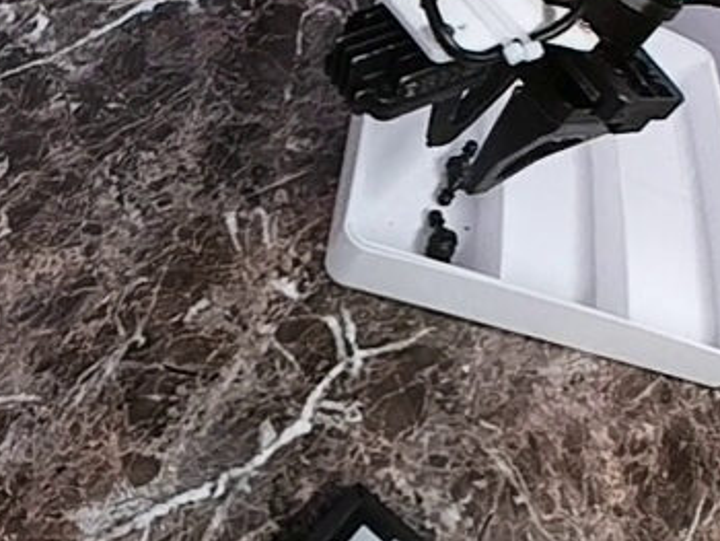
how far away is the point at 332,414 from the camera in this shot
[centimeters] 32.7 centimeters from the camera.
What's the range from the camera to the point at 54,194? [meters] About 0.333 meters from the camera.
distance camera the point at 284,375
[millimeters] Depth: 328 millimeters.
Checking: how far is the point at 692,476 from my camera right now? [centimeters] Around 37.2 centimeters.
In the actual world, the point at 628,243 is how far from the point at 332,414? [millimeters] Roughly 196 millimeters.
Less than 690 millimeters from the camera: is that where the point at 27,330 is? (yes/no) yes
